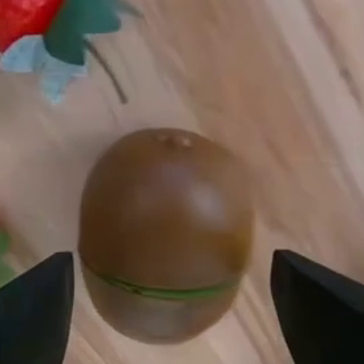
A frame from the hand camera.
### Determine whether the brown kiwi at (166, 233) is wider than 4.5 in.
No

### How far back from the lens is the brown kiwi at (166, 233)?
10.8 cm

